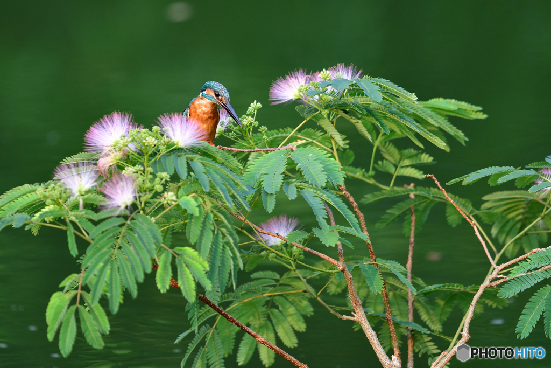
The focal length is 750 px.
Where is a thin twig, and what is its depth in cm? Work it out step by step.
Pixel: (465, 217)
Edges: (431, 174), (494, 268)
Apparent span = sqrt((494 - 431)^2 + (268 - 174)^2) = 113 px
Actual span: about 16.2 cm
Depth = focal length * actual span / apparent span = 750 * 16.2 / 113 = 107.5 cm
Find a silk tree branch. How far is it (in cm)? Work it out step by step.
Pixel: (374, 262)
Edges: (343, 185), (400, 363)
Apparent span = sqrt((400 - 343)^2 + (363 - 185)^2) = 187 px
Actual span: about 28.4 cm
Depth = focal length * actual span / apparent span = 750 * 28.4 / 187 = 113.9 cm
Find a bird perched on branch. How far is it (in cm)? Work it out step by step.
Pixel: (210, 108)
Edges: (205, 139), (216, 82)
Apparent span = sqrt((216 - 205)^2 + (139 - 82)^2) = 58 px
Actual span: about 8.3 cm
Depth = focal length * actual span / apparent span = 750 * 8.3 / 58 = 107.3 cm
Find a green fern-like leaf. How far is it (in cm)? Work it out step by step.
Pixel: (482, 174)
Edges: (446, 183), (514, 167)
Apparent span = sqrt((514 - 446)^2 + (183 - 167)^2) = 70 px
Actual span: about 9.8 cm
Depth = focal length * actual span / apparent span = 750 * 9.8 / 70 = 105.0 cm
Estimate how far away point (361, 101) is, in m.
1.050
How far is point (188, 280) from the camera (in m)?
0.840
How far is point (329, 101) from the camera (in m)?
1.043
